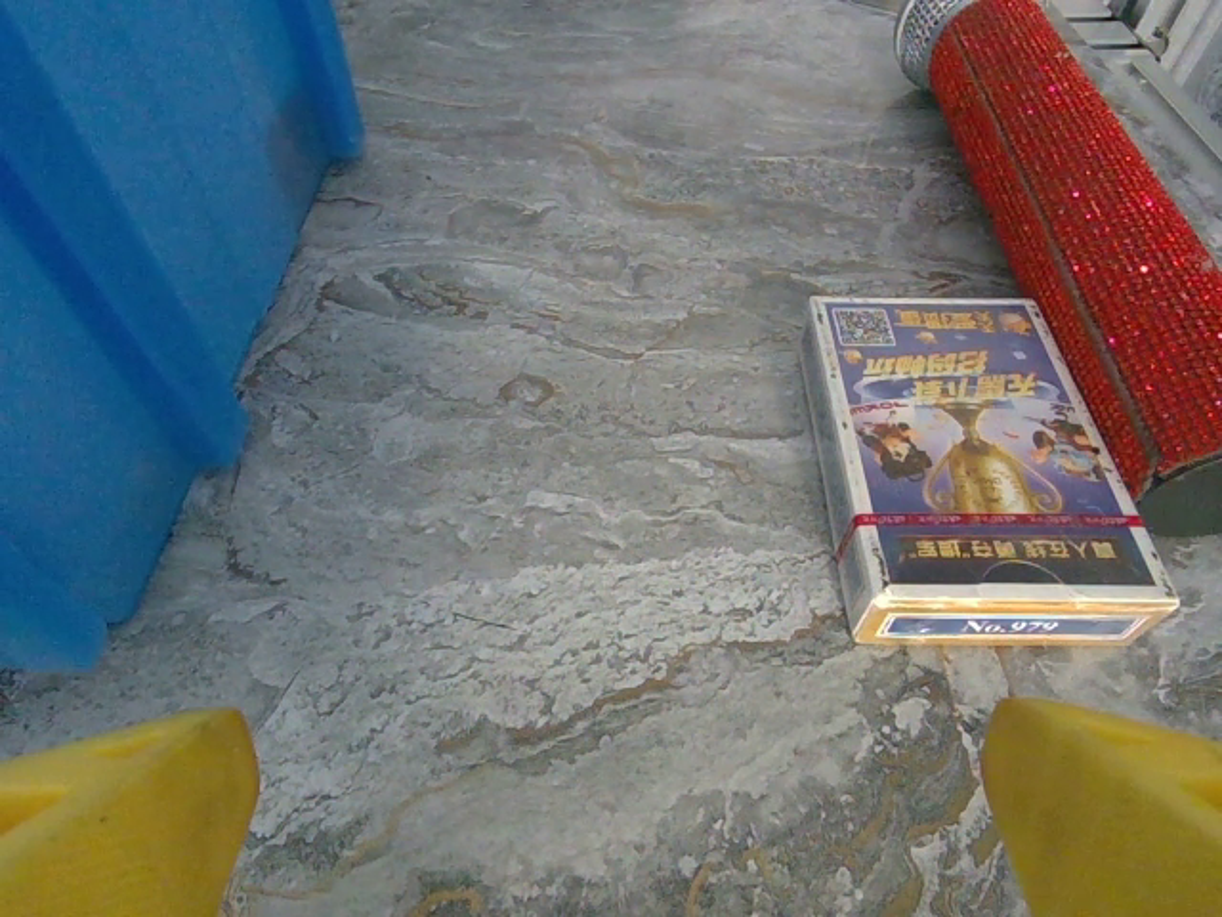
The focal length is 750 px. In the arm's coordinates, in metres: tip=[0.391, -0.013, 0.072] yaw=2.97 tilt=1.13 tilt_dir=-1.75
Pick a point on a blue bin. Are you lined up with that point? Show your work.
Blue bin: at (172, 132)
Where the gripper would land if lowered vertically: (623, 842)
Gap right in the picture ≈ -0.095 m
Gap up in the picture ≈ 0.128 m
Picture right, in the arm's axes = (cos(yaw), sin(yaw)) = (cos(2.97), sin(2.97)) = (-0.985, 0.171)
Picture up, in the arm's axes = (-sin(yaw), cos(yaw)) = (-0.171, -0.985)
Move = gap right × picture right + gap up × picture up = -0.095 × (-0.985, 0.171) + 0.128 × (-0.171, -0.985) = (0.072, -0.142) m
Goal = tip + move = (0.391, -0.013) + (0.072, -0.142) = (0.463, -0.155) m
Length of the move = √(0.072² + (-0.142)²) = 0.159 m
Lined up (within 0.02 m)? 0.159 ≥ 0.02, so no
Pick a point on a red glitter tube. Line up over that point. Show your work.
Red glitter tube: at (1100, 247)
Where the gripper would land if lowered vertically: (623, 842)
Gap right in the picture ≈ 0.122 m
Gap up in the picture ≈ 0.124 m
Picture right, in the arm's axes = (cos(yaw), sin(yaw)) = (cos(2.97), sin(2.97)) = (-0.985, 0.171)
Picture up, in the arm's axes = (-sin(yaw), cos(yaw)) = (-0.171, -0.985)
Move = gap right × picture right + gap up × picture up = 0.122 × (-0.985, 0.171) + 0.124 × (-0.171, -0.985) = (-0.141, -0.101) m
Goal = tip + move = (0.391, -0.013) + (-0.141, -0.101) = (0.250, -0.114) m
Length of the move = √((-0.141)² + (-0.101)²) = 0.173 m
Lined up to begin with (within 0.02 m)? 0.173 ≥ 0.02, so no
